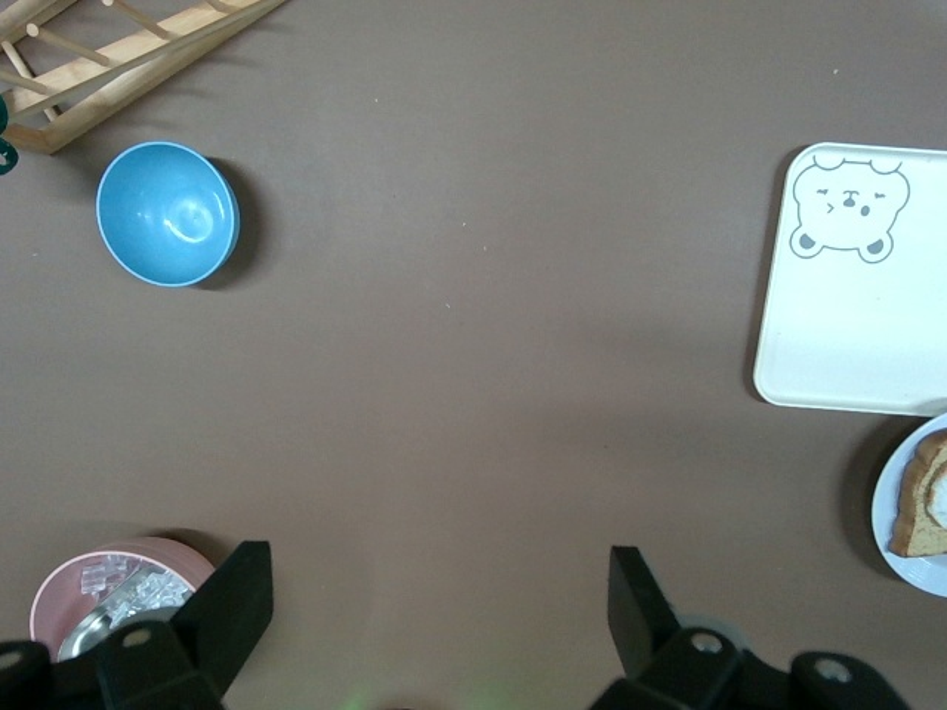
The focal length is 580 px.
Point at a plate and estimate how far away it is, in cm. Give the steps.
Location: (853, 336)
Opposite edges: (849, 409), (868, 146)
Span in the image = sqrt((868 - 849)^2 + (409 - 146)^2) = 264 px
Actual span ≈ 26.9 cm
Depth = focal length * actual span / span in the image = 580 * 26.9 / 264 = 59.1 cm
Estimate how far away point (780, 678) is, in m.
0.102
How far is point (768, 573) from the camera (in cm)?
65.3
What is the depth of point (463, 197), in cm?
58.7
